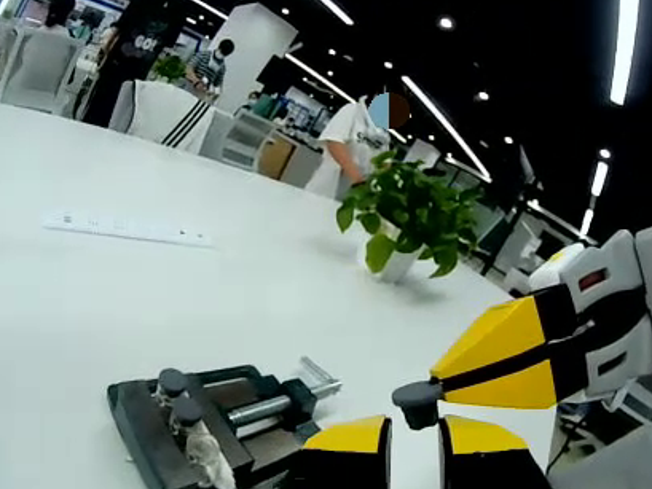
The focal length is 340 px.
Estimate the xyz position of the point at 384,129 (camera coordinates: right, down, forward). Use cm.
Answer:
(28.5, -60.3, 167.6)

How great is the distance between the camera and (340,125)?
1.613 metres

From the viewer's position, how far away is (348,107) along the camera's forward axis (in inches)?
65.13

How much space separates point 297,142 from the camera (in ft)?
16.988

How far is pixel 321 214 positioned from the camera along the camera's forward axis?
117.5 cm

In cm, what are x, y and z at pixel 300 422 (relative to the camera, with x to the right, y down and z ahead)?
(-2.7, 14.2, 24.6)

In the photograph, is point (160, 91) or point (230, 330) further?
point (160, 91)

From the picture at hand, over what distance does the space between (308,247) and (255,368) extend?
1.528 ft

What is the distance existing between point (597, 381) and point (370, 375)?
320 millimetres

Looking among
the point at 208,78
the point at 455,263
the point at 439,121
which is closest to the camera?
the point at 455,263

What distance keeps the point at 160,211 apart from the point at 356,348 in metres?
0.402

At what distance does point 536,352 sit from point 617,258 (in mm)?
72

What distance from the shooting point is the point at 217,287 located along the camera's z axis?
0.426 metres

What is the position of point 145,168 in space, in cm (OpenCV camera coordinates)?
(-42.8, -17.9, 69.3)

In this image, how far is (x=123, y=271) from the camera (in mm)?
347

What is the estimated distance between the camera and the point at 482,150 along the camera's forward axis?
5375 mm

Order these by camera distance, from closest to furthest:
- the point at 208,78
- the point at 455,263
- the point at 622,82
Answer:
the point at 455,263, the point at 622,82, the point at 208,78

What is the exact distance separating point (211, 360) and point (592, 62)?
3.703 metres

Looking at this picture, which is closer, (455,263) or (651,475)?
(651,475)

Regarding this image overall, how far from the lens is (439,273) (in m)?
0.778

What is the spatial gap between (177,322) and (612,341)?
36.2 centimetres

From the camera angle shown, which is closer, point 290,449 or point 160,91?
point 290,449

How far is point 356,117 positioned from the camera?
64.14 inches
